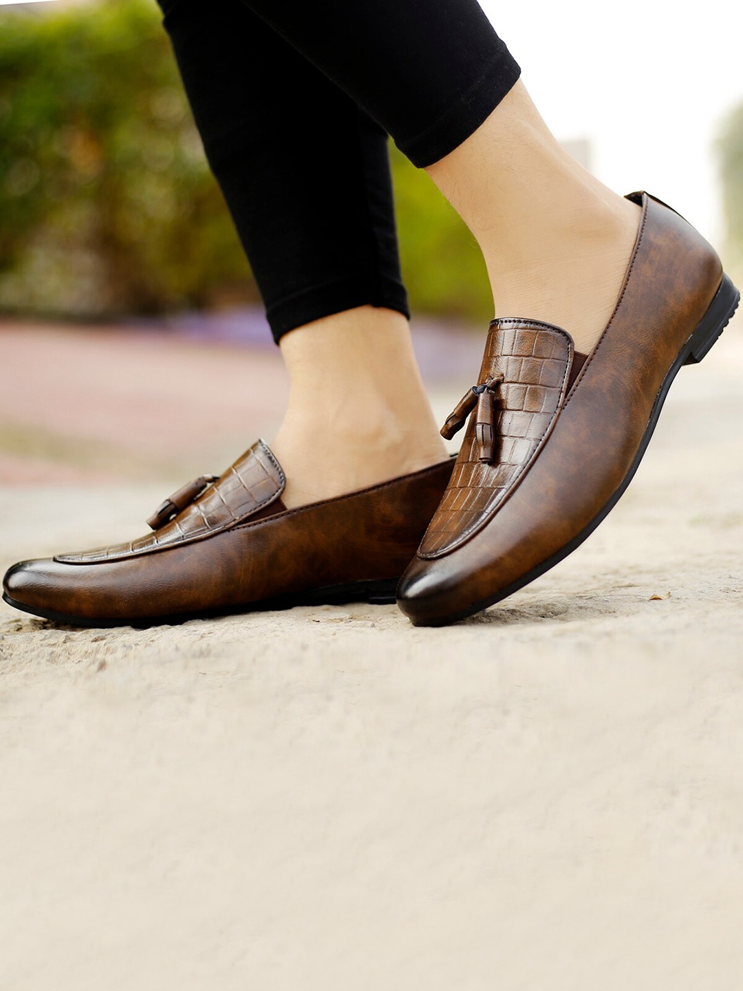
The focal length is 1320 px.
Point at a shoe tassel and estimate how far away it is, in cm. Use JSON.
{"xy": [481, 416], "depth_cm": 69.4}
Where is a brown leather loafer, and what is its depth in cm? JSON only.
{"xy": [564, 425], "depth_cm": 68.3}
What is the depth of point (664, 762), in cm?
60.3
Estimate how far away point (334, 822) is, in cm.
60.6
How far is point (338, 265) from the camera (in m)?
0.790
